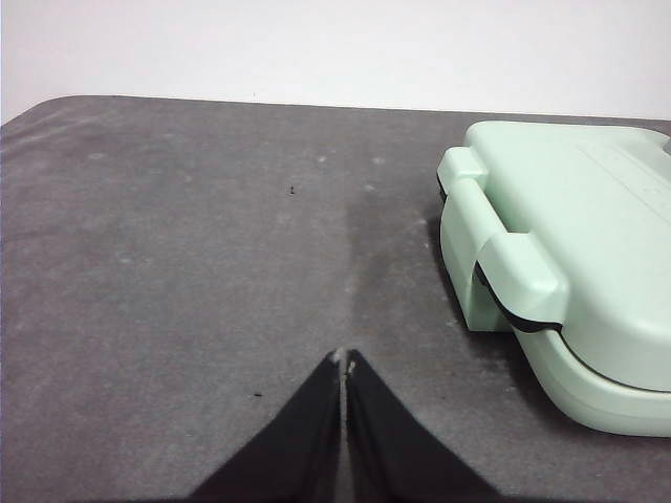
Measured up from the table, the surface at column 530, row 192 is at 87 mm.
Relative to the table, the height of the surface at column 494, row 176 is 79 mm.
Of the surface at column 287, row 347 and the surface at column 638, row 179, the surface at column 287, row 347 is lower.
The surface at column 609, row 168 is 88 mm above the table.
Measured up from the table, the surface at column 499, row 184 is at 79 mm.
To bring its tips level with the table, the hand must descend 115 mm.
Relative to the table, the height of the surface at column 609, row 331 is 78 mm.
